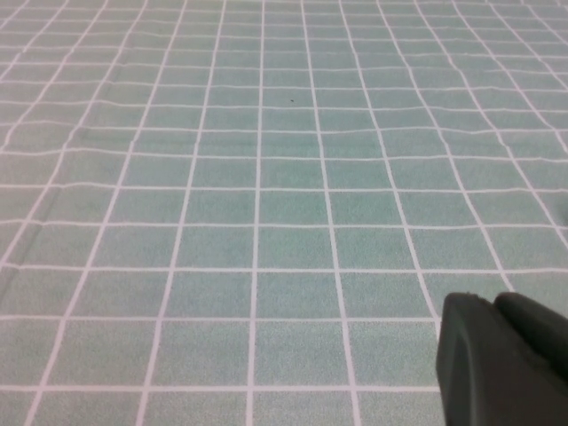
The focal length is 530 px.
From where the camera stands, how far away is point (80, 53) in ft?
1.772

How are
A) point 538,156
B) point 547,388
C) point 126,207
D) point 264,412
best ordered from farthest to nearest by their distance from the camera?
point 538,156, point 126,207, point 264,412, point 547,388

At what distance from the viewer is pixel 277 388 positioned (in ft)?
0.806

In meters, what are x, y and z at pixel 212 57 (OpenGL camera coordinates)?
(-0.068, 0.164, -0.538)

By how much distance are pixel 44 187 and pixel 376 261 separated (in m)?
0.226

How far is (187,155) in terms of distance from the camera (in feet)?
1.305

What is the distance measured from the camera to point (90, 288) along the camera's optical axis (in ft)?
0.961

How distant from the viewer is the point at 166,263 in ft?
1.013

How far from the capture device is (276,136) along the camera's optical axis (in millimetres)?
421

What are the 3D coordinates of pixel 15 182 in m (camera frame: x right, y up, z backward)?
(-0.181, 0.026, -0.368)

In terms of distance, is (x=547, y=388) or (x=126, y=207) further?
(x=126, y=207)

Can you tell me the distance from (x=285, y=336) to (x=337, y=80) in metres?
0.305

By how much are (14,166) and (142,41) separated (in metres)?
0.240

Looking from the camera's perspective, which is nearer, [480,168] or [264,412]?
[264,412]

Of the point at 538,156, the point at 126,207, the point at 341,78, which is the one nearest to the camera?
the point at 126,207

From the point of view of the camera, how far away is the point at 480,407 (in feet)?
0.237

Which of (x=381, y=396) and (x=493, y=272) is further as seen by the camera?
(x=493, y=272)

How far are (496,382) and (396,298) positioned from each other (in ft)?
0.703

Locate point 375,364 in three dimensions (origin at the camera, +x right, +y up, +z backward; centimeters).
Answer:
(4.5, -6.8, -25.6)

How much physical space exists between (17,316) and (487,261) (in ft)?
0.847

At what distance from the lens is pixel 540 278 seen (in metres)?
0.302

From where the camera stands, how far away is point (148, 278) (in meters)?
0.299

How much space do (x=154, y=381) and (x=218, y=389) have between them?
1.18 inches
